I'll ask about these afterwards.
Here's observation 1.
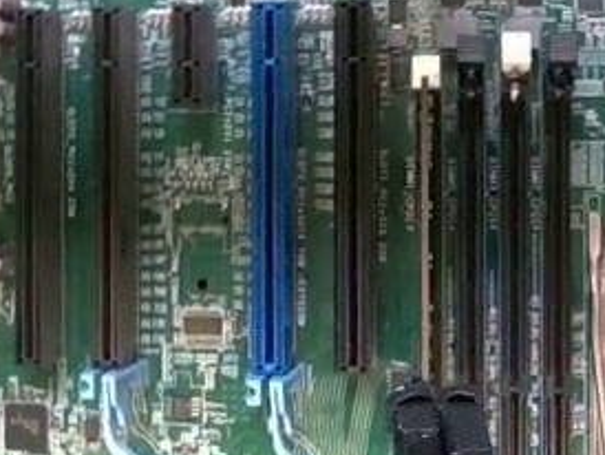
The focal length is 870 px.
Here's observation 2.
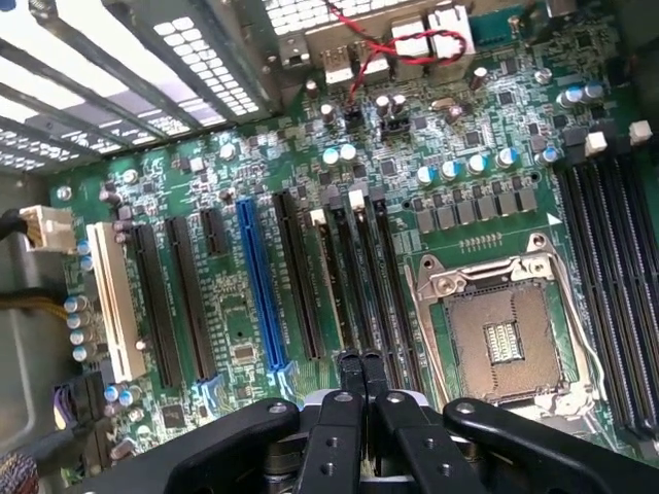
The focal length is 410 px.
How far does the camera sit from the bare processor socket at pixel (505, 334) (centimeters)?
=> 20.5 cm.
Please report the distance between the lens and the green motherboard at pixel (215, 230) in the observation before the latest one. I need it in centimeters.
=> 22.3 cm.
